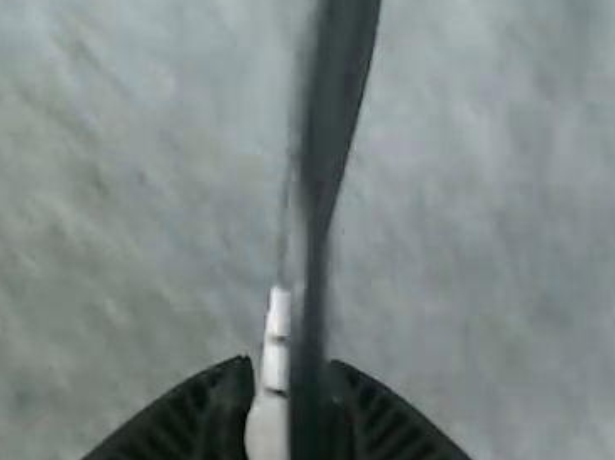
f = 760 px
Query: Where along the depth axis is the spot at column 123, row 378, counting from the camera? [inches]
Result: ~8.5 in
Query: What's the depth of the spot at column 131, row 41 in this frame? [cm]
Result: ~18.0 cm
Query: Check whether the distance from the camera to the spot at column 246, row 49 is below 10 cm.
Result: no
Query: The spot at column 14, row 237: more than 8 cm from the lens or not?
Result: yes
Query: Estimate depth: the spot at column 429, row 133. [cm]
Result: ~19.5 cm
